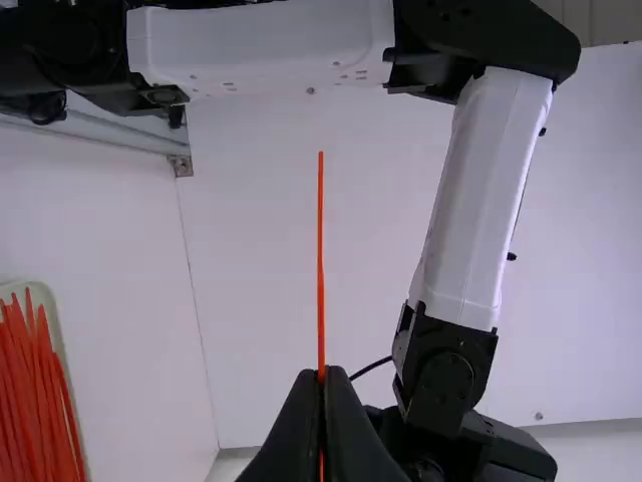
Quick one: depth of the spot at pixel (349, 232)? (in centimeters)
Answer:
80.5 cm
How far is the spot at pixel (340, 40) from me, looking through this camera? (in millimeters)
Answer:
275 mm
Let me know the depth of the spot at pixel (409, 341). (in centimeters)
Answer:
26.8 cm
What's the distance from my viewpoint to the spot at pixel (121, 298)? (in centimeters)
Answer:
57.3 cm
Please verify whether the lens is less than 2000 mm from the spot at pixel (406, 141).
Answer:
yes
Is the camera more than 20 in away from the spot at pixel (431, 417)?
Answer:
no
